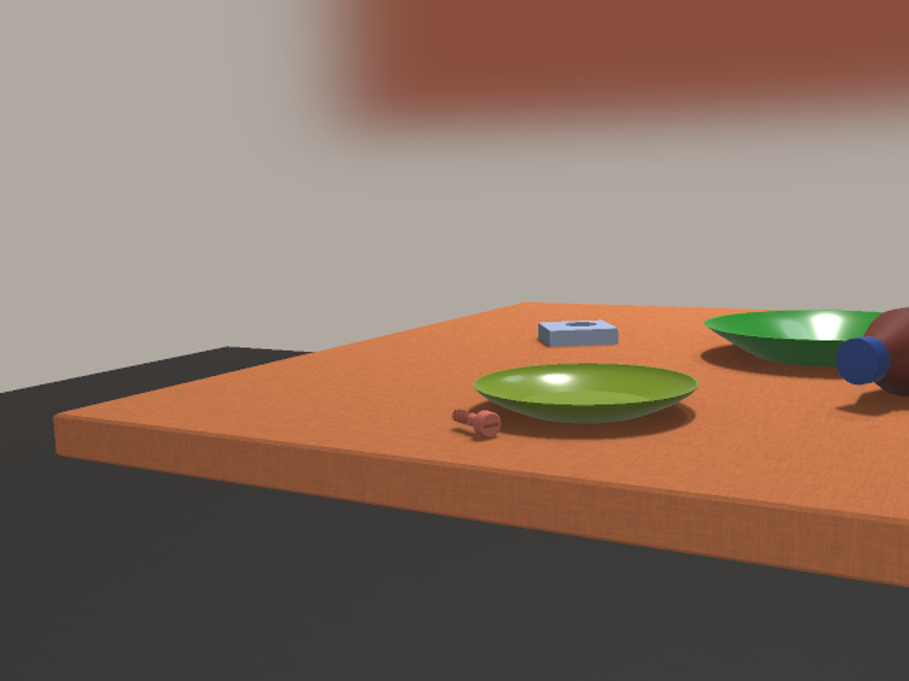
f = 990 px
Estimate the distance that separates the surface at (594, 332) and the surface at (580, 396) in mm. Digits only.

254

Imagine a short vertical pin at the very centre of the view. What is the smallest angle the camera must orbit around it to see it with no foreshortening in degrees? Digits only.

8

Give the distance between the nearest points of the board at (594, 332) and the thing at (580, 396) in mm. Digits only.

202

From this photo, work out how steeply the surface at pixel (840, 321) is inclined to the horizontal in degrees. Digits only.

33

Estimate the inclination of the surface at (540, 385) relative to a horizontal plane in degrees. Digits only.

26

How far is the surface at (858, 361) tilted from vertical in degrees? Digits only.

0

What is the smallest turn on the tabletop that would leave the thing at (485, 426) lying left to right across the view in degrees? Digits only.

57

